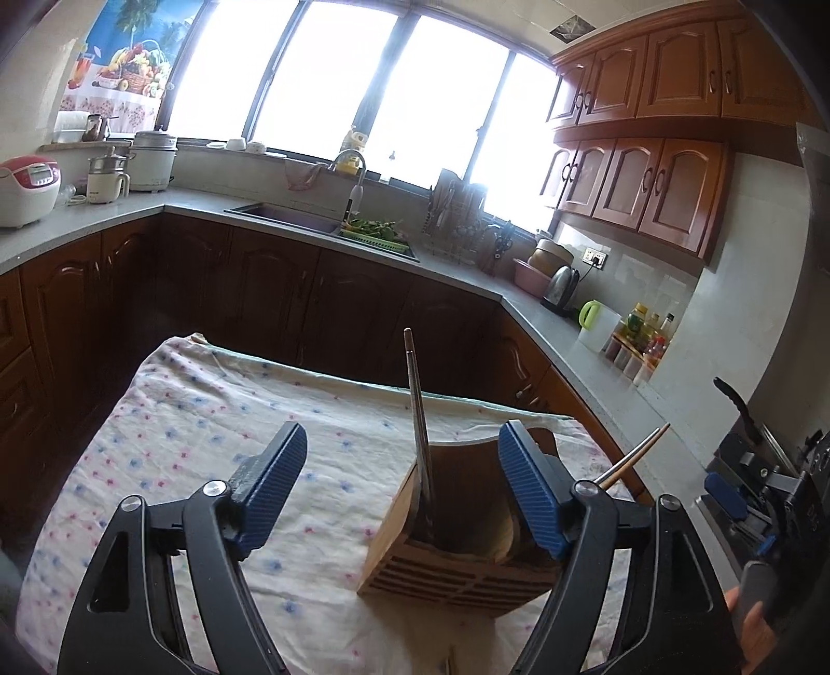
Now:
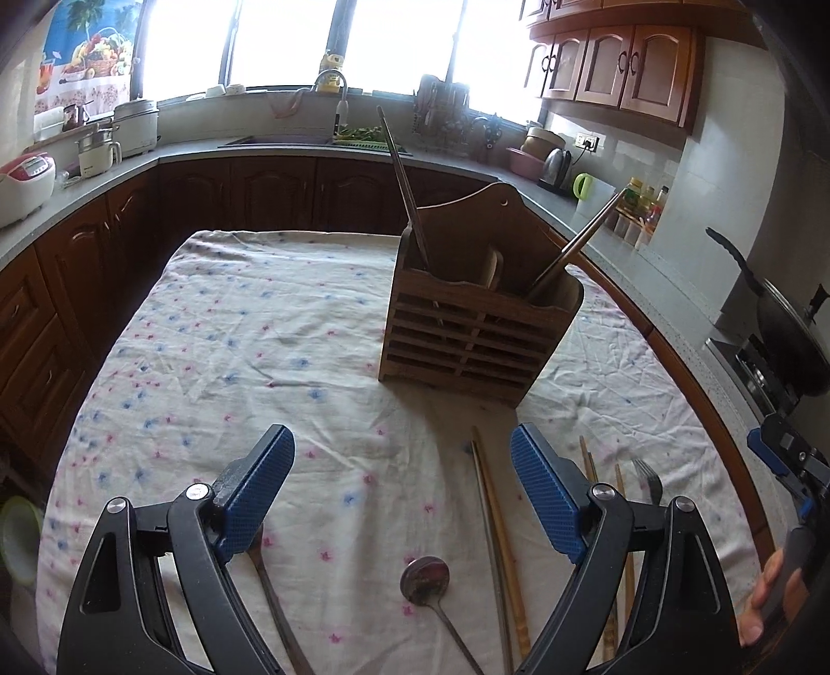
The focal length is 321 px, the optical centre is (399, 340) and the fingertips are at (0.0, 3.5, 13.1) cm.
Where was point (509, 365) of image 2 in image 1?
[498, 601]
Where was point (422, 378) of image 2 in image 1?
[404, 600]
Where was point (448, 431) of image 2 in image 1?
[425, 653]
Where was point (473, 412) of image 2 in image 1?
[452, 629]
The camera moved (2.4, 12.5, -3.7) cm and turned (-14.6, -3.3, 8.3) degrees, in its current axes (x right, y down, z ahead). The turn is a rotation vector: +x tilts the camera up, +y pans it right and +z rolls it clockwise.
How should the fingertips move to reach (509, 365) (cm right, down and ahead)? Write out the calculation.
In image 1: (498, 601)
Lens distortion: too large to triangulate
Depth ≈ 26.7 cm
Right of the camera ≈ 9.6 cm
Down from the camera ≈ 2.1 cm
From the fingertips = (right, down, depth) - fingertips = (9.6, 2.1, 26.7) - (0.0, 3.5, 13.1) = (9.6, -1.4, 13.6) cm
Between the fingers? no
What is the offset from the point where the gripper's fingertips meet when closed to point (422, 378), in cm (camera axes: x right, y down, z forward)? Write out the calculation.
In image 1: (404, 600)
Lens distortion: too large to triangulate
Depth ≈ 29.0 cm
Right of the camera = (x - centre x) · depth / focal length = (422 - 399) · 29.0 / 321 = 2.1 cm
Down from the camera = (y - centre y) · depth / focal length = (378 - 340) · 29.0 / 321 = 3.4 cm
From the fingertips = (right, down, depth) - fingertips = (2.1, 3.4, 29.0) - (0.0, 3.5, 13.1) = (2.1, -0.1, 15.9) cm
Between the fingers? no
